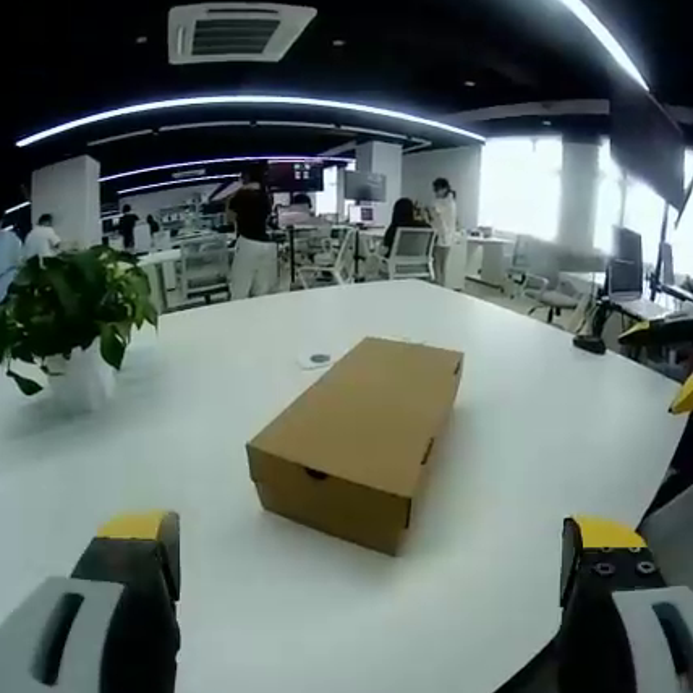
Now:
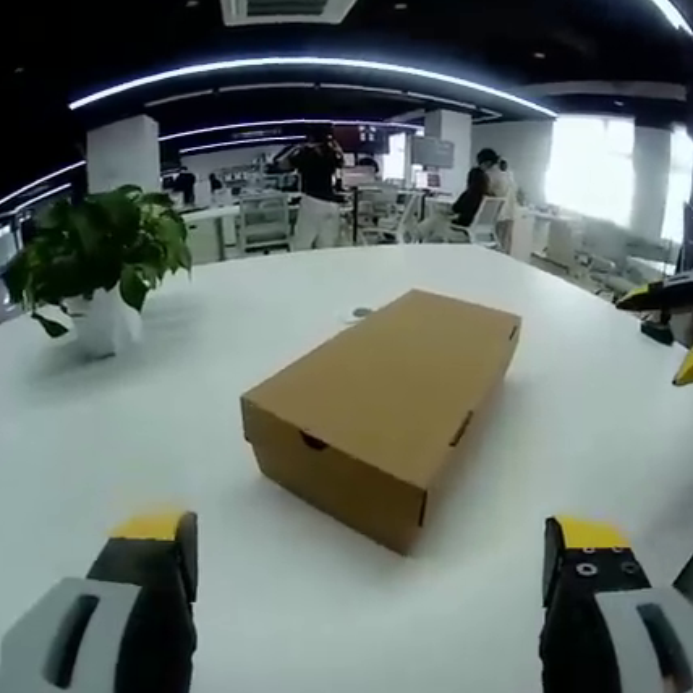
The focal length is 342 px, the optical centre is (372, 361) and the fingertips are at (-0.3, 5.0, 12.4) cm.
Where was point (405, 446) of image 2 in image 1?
[387, 469]
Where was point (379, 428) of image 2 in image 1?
[364, 458]
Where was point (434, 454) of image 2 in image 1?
[412, 471]
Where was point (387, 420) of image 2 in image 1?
[369, 451]
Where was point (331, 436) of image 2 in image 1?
[328, 468]
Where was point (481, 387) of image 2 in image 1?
[438, 417]
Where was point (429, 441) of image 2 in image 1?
[405, 463]
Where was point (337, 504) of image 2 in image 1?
[332, 523]
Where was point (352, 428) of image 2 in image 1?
[344, 460]
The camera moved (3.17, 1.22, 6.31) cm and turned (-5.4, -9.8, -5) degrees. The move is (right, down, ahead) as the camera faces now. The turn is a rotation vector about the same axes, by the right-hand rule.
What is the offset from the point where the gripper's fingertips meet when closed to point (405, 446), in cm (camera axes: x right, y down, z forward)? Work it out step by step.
Match in image 1: (387, 469)
Lens distortion: small
Without the rotation = (387, 469) rotated by (5.4, 9.8, 5) degrees = (437, 440)
Disparity in x = 437 - 405 = 32 px
Pixels from centre = 437 - 372 = 65 px
Depth = (focal length * move right - pixels from centre * move ahead) / disparity = (342 * 3.17 - 65 * 6.31) / 32 = (1084.14 - 410.15) / 32 = 673.99 / 32 = 21.1 cm
Right of the camera = (x - centre x) * depth / focal length = (405 - 372) * 21.1 / 342 = 2.0 cm
Down from the camera = (y - centre y) * depth / focal length = (446 - 361) * 21.1 / 342 = 5.2 cm
Offset = (right, down, depth) - fingertips = (2.0, 5.2, 21.1) - (-0.3, 5.0, 12.4) = (2.3, 0.2, 8.7) cm
Would closing now pinch that exact spot? no
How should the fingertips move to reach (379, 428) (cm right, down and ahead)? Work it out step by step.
Match in image 1: (364, 458)
Lens distortion: small
Without the rotation = (364, 458) rotated by (5.4, 9.8, 5) degrees = (415, 426)
Disparity in x = 415 - 379 = 36 px
Pixels from centre = 415 - 372 = 43 px
Depth = (focal length * move right - pixels from centre * move ahead) / disparity = (342 * 3.17 - 43 * 6.31) / 36 = (1084.14 - 271.33) / 36 = 812.81 / 36 = 22.6 cm
Right of the camera = (x - centre x) * depth / focal length = (379 - 372) * 22.6 / 342 = 0.5 cm
Down from the camera = (y - centre y) * depth / focal length = (428 - 361) * 22.6 / 342 = 4.4 cm
Offset = (right, down, depth) - fingertips = (0.5, 4.4, 22.6) - (-0.3, 5.0, 12.4) = (0.8, -0.6, 10.2) cm
Would closing now pinch that exact spot? no
